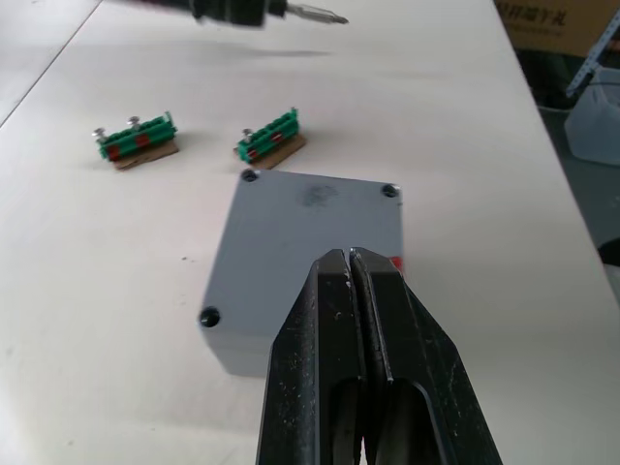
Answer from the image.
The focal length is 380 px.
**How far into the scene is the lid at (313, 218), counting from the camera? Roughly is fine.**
Around 16cm.

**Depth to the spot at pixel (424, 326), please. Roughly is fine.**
Around 7cm.

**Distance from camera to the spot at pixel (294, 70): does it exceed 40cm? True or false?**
False.

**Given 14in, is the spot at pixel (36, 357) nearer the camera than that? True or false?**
True.

